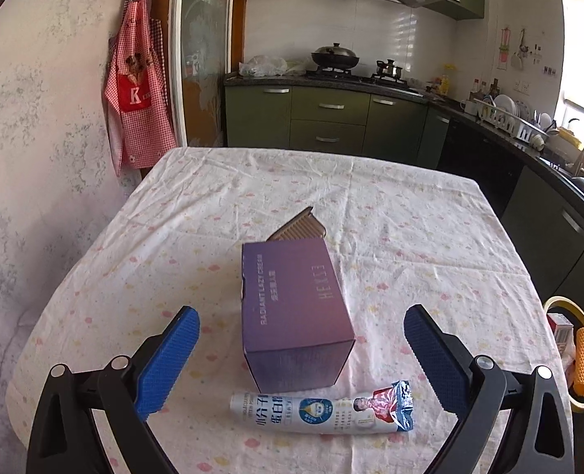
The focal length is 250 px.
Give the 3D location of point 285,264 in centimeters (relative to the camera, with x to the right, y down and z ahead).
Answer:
(-0.4, 1.6, 14.9)

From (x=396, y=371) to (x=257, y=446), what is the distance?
0.389 ft

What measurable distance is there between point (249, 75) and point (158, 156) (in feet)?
3.04

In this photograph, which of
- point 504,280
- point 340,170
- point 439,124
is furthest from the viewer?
point 439,124

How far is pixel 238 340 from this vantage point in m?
0.19

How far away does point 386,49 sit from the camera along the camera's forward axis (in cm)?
148.1

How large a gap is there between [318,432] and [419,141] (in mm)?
1742

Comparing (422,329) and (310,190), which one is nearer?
(422,329)

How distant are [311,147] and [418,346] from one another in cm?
157.5

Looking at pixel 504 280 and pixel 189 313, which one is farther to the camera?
pixel 504 280

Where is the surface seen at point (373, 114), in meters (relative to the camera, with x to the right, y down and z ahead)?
(0.494, -0.759, 1.374)

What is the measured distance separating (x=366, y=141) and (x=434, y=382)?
5.322 feet

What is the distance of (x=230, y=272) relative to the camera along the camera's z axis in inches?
9.63

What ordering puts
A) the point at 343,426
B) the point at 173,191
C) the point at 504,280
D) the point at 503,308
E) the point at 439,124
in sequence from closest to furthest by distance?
the point at 343,426
the point at 503,308
the point at 504,280
the point at 173,191
the point at 439,124

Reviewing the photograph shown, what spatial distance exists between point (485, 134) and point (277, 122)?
1162mm

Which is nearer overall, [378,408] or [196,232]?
[378,408]

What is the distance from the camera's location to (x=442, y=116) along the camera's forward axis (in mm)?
1155

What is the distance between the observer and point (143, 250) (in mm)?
259

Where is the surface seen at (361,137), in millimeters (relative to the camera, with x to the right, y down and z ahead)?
(433, -634, 1475)

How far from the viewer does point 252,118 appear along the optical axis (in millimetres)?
1427

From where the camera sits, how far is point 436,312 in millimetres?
210

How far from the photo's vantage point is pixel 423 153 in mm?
1430

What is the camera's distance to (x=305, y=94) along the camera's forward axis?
4.354 ft
